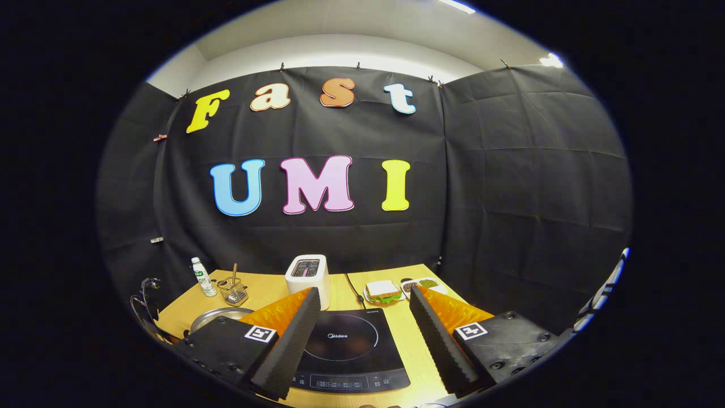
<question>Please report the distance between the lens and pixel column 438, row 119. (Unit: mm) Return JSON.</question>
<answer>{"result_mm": 997}</answer>
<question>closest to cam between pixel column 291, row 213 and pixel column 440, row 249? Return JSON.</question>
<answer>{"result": "pixel column 291, row 213"}</answer>
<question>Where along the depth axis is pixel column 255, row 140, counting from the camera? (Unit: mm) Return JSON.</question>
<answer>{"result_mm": 753}</answer>
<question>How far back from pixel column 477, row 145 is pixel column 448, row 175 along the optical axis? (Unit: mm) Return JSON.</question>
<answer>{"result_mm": 206}</answer>
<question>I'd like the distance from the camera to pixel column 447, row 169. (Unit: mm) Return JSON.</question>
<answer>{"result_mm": 1039}</answer>
